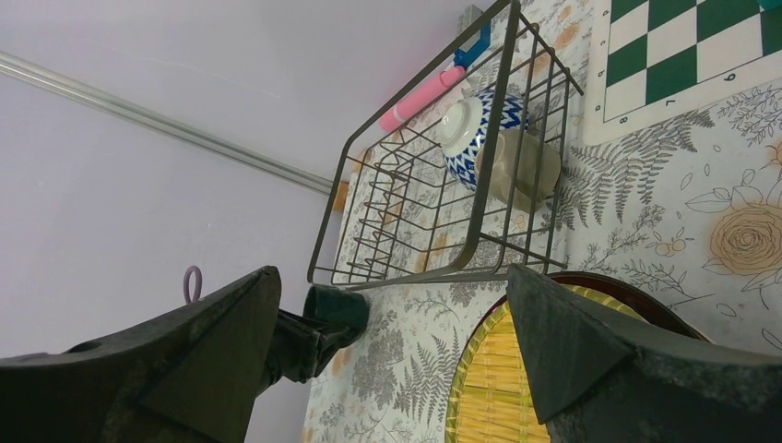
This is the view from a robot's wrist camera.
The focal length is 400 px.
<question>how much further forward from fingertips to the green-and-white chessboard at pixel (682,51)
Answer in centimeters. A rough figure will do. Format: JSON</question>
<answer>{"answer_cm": 22}</answer>
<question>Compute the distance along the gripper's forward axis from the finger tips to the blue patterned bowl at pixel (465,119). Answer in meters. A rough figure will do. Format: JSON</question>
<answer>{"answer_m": 0.27}</answer>
